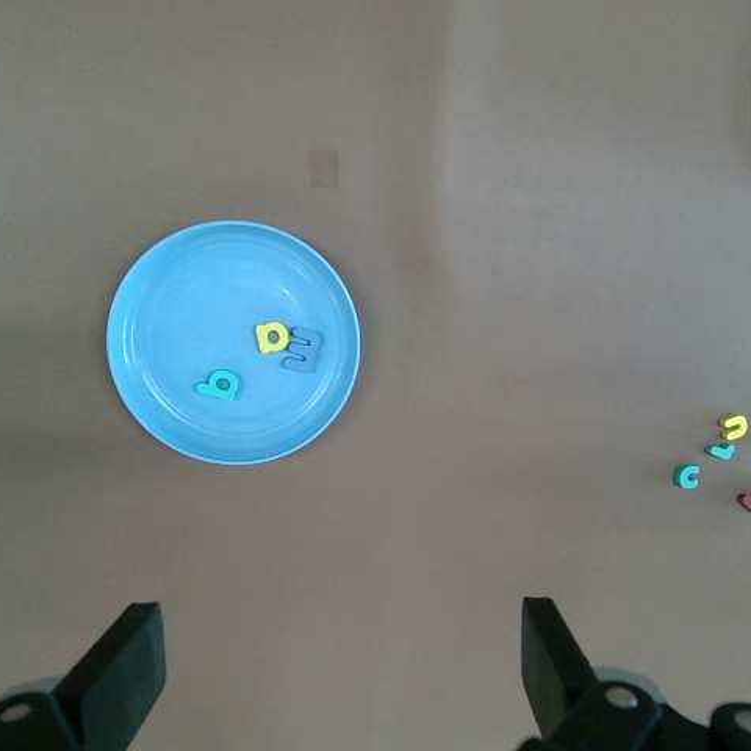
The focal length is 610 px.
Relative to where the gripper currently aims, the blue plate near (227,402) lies 12.3cm to the left and 1.4cm up.
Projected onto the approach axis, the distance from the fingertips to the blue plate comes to 35.2cm.
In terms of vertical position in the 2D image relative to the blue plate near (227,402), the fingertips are further down.
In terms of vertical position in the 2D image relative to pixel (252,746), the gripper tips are further up.
